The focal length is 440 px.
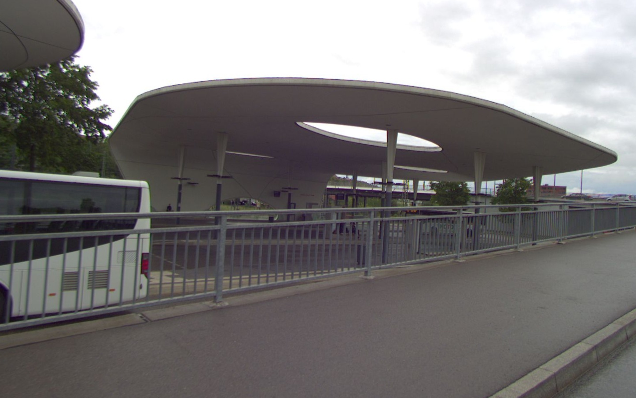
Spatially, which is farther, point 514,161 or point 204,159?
point 204,159

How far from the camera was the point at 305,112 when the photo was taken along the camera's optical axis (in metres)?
20.4

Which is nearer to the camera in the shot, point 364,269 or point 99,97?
point 364,269

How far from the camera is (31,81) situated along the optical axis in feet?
65.0

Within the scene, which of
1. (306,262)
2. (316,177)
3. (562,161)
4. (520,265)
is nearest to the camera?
(520,265)

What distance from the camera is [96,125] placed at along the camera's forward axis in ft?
68.4

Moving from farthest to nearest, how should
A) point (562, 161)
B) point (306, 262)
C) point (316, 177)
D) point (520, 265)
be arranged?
point (316, 177), point (562, 161), point (306, 262), point (520, 265)

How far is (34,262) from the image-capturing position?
8597 mm

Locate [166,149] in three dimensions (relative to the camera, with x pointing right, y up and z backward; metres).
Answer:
(-14.78, 4.60, -41.86)

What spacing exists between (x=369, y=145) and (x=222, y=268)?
19599mm

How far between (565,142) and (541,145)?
142cm

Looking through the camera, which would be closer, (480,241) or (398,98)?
(480,241)

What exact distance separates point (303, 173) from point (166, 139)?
1064 inches

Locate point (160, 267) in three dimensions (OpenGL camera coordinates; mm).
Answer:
(-6173, -2590, -16932)

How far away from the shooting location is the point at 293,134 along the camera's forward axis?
2931cm

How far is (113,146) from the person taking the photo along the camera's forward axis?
42.1 metres

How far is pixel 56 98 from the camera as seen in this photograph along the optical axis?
2045 centimetres

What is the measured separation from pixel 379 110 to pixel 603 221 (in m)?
9.66

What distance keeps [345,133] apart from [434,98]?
13926mm

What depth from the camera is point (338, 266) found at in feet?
63.7

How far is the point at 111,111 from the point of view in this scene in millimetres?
22045

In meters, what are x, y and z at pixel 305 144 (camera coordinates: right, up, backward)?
(-0.91, 3.89, -32.28)

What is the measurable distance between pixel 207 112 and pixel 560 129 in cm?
1910
